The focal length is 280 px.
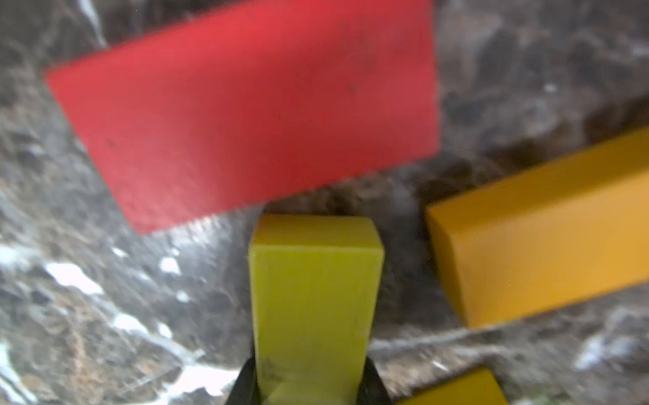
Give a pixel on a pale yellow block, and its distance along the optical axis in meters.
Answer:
(314, 297), 0.066 meters

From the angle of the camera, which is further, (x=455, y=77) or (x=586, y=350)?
(x=586, y=350)

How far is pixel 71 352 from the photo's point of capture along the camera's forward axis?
0.289 ft

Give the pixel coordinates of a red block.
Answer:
(254, 91)

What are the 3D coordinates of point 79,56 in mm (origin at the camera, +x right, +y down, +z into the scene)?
(-49, -27, 53)

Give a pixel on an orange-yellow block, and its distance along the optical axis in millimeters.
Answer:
(574,225), 62 millimeters

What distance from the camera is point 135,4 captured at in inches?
1.99

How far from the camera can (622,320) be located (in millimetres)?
98

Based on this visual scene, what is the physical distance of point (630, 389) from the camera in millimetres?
115

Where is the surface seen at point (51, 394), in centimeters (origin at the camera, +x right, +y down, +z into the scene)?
(-10.0, 6.5, 9.6)

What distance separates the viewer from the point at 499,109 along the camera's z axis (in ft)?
0.21

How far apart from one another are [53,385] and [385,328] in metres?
0.12

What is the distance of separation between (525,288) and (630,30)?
53mm

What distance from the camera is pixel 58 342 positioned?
8.6cm

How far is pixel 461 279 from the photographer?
0.07 m

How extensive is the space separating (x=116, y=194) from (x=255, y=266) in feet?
0.10

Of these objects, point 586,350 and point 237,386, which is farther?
point 586,350

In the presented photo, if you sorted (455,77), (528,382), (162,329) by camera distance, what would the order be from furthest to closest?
(528,382), (162,329), (455,77)

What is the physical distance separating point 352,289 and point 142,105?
5.3cm

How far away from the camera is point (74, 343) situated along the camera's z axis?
0.09m
